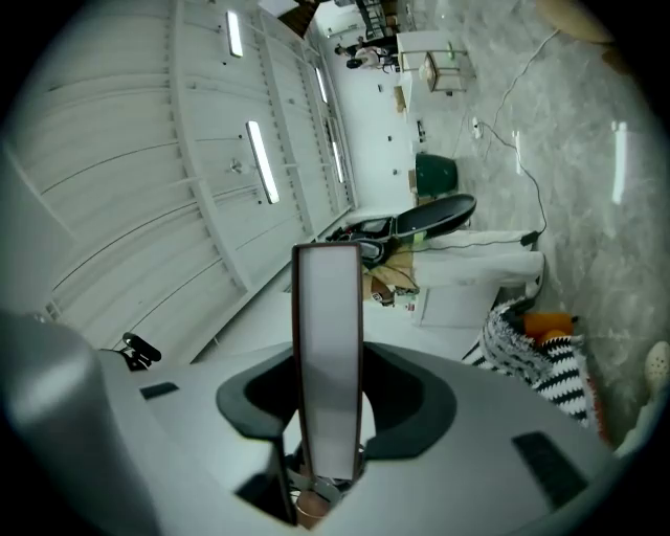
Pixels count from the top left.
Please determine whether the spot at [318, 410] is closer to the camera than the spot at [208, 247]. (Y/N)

Y

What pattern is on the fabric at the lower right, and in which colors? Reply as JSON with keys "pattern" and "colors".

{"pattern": "zigzag stripes", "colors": ["black", "white"]}

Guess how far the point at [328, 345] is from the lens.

0.08 m

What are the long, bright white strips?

They are ceiling light fixtures, switched on.

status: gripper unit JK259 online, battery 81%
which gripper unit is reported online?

Unit JK259

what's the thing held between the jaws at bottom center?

It's a flat rectangular object with a pale grey face and thin brown edges.

